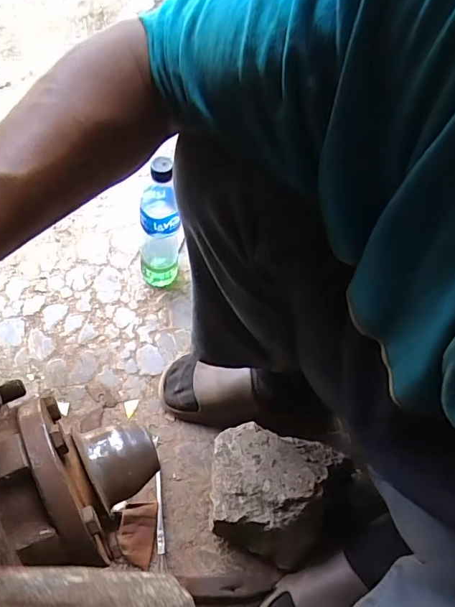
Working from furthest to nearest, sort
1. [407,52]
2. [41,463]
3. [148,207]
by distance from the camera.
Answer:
1. [148,207]
2. [407,52]
3. [41,463]

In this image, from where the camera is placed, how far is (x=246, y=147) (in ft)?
1.05

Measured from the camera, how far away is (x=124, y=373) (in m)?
0.74

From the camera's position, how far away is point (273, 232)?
1.203 feet

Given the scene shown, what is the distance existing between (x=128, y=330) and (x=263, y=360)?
0.30 metres

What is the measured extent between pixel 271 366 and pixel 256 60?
363 millimetres

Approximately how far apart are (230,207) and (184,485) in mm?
453

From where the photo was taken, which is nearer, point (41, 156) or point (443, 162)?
point (443, 162)

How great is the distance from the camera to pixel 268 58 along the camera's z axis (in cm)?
28.3

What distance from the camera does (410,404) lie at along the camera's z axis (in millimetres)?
322

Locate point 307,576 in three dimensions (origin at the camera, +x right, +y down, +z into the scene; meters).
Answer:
(0.106, 0.361, 0.566)

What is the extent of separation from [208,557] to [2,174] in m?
0.56

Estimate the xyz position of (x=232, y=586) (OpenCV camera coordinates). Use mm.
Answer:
(10, 385, 564)

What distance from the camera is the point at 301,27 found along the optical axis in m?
0.26

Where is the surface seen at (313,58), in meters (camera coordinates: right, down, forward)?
(0.037, -0.114, 0.271)

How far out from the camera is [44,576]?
15.8cm

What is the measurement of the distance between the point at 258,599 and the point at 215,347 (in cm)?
35.5

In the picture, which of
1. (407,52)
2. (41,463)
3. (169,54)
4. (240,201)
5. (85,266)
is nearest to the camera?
(41,463)

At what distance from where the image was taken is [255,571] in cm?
59.5

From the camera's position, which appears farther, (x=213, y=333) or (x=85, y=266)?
(x=85, y=266)

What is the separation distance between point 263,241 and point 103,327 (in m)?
0.48

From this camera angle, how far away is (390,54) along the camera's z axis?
0.25 meters

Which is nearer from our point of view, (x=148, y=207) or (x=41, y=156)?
(x=41, y=156)
